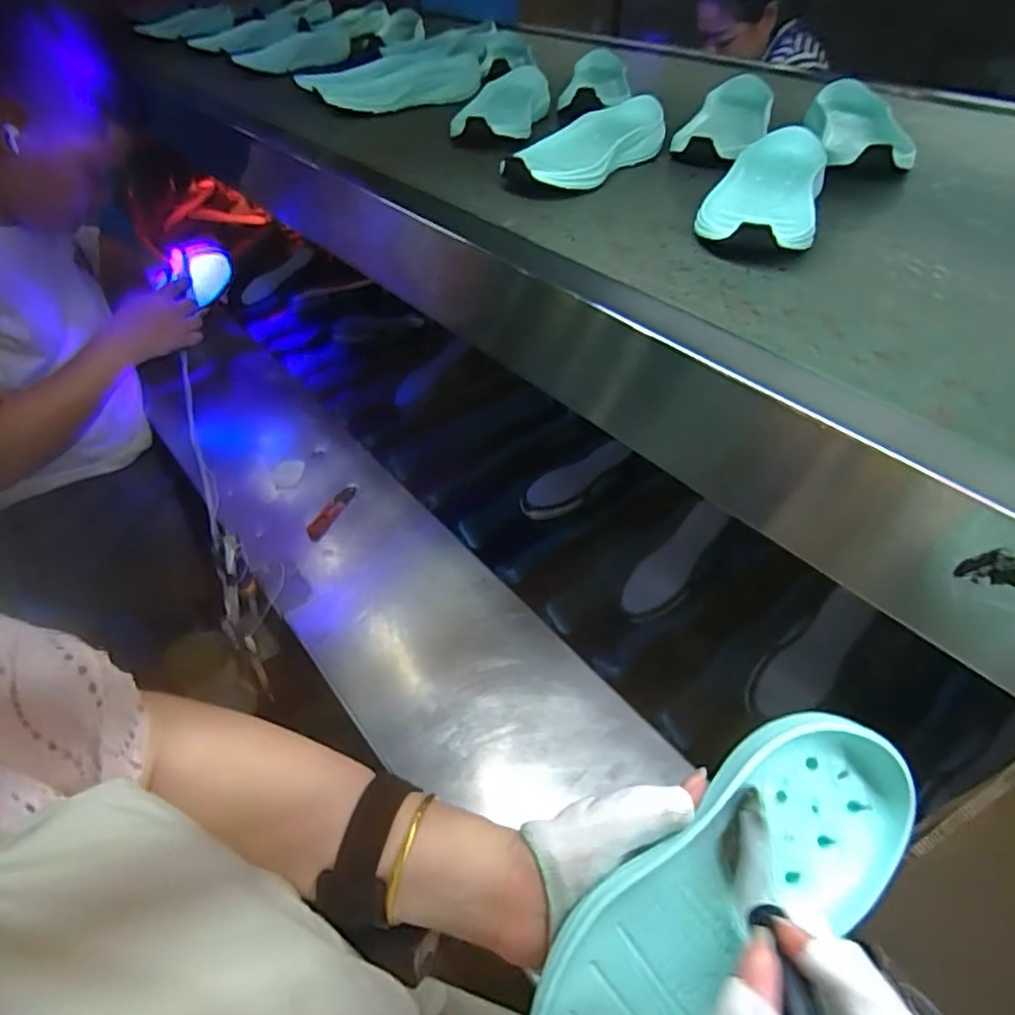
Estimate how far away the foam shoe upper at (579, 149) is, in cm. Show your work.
Opposite edges: (530, 178), (663, 108)
Actual size ≈ 15.0 cm
Size in pixels = √((663 − 530)² + (178 − 108)²) = 150 px
Focal length ≈ 610 px
Distance = focal length × actual size ÷ size in pixels = 610 × 15.0 ÷ 150 = 61.0 cm
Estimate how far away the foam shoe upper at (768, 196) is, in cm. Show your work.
Opposite edges: (694, 216), (816, 215)
Actual size ≈ 10.4 cm
Size in pixels = √((816 − 694)² + (216 − 215)²) = 122 px
Distance = focal length × actual size ÷ size in pixels = 610 × 10.4 ÷ 122 = 52.0 cm
